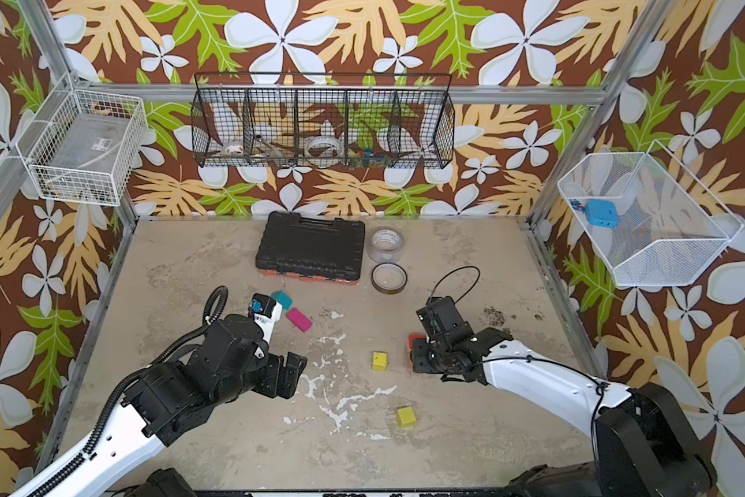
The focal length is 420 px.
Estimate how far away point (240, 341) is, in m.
0.522
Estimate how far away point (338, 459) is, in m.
0.824
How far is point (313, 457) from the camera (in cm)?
82.8
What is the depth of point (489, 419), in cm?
87.4
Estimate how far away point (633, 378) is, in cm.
88.8
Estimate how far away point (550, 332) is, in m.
1.000
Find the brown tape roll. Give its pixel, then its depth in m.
(382, 291), 1.070 m
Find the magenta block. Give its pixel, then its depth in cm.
(302, 322), 101.0 cm
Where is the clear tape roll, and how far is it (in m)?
(385, 244), 1.165 m
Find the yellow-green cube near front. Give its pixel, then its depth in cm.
(407, 417), 85.0 cm
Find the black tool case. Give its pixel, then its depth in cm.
(291, 244), 111.0 cm
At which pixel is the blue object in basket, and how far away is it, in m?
(603, 213), 0.872 m
